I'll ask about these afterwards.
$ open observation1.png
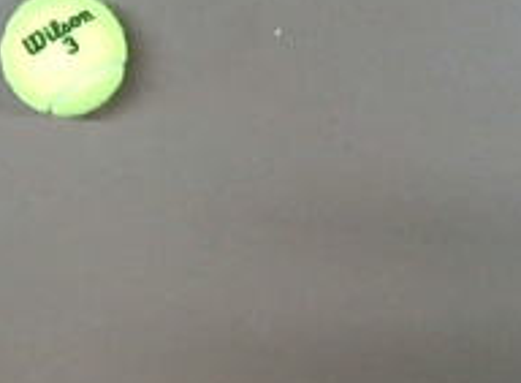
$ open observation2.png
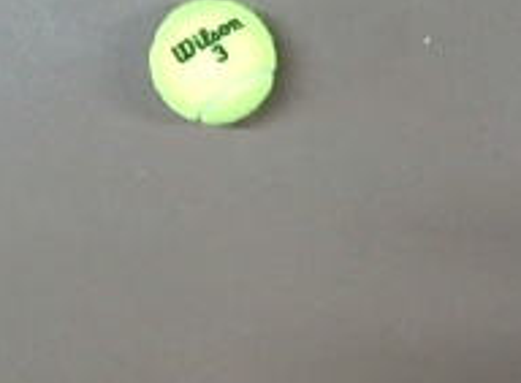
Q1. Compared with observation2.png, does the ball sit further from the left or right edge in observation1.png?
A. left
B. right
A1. B.

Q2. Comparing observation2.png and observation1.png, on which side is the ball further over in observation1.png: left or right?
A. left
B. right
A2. A.

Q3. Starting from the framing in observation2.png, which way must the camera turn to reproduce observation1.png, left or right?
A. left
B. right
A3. B.

